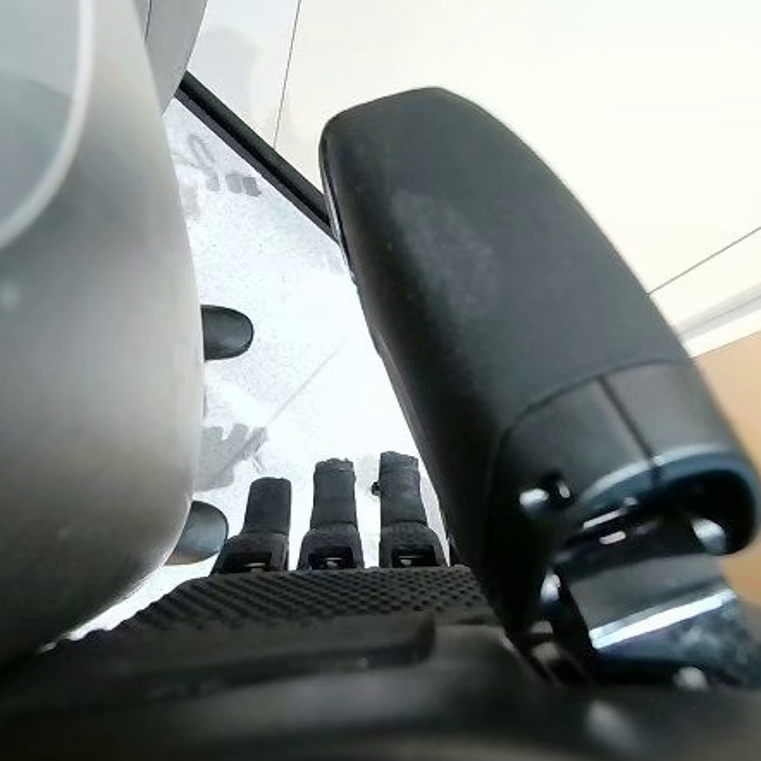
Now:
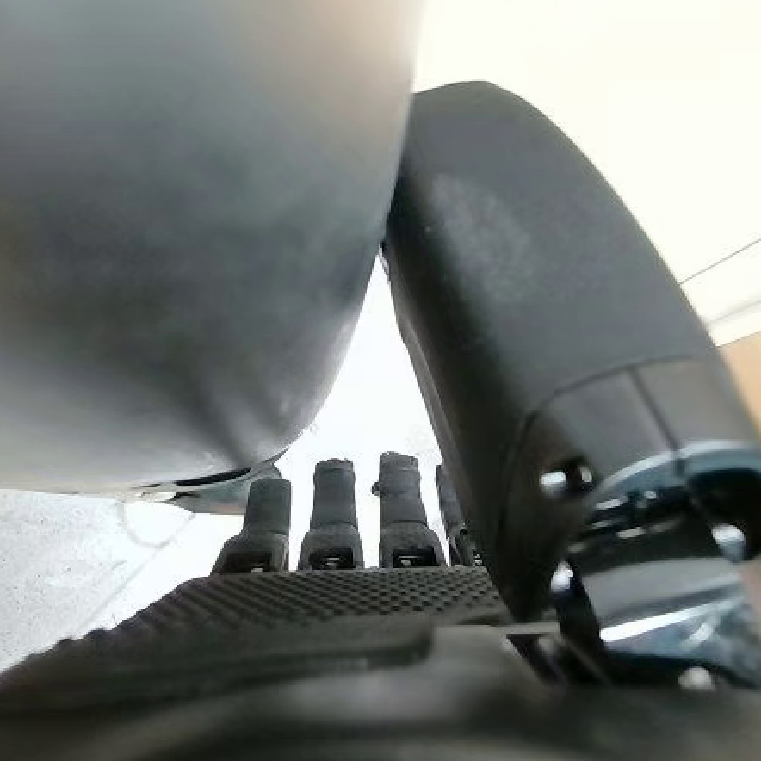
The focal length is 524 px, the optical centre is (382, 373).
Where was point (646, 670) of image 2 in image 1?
on the gripper
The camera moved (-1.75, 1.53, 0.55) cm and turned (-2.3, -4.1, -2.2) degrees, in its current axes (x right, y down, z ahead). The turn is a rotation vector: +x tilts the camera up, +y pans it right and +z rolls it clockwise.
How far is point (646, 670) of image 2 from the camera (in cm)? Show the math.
Match in image 1: it moves with the camera, so can't triangulate
Depth ≈ 4.6 cm
